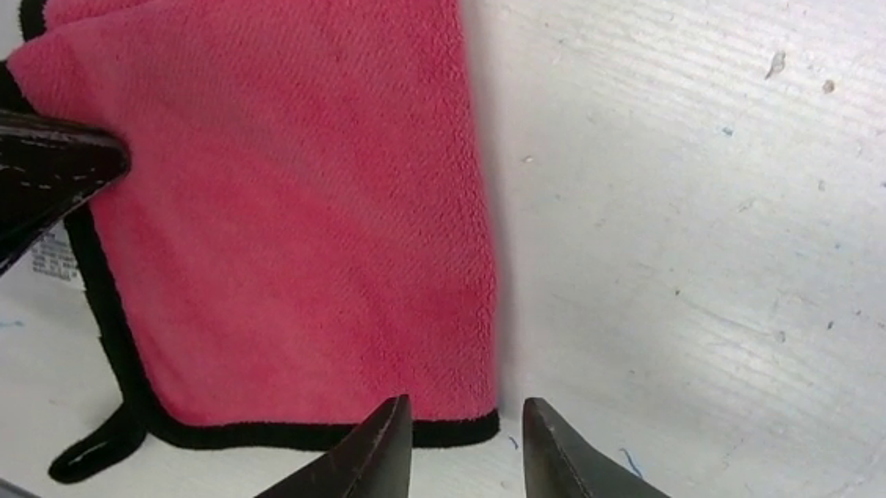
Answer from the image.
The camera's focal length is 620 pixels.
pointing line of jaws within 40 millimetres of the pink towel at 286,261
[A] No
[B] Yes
[A] No
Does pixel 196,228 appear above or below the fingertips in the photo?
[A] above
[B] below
[A] above
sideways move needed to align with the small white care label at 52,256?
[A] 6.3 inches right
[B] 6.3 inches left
[B] 6.3 inches left
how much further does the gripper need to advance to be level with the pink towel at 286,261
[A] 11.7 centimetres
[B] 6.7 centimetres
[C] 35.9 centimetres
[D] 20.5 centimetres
[B] 6.7 centimetres
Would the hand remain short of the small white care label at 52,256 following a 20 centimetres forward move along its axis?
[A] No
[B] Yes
[A] No
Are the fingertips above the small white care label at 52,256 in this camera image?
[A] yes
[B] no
[B] no
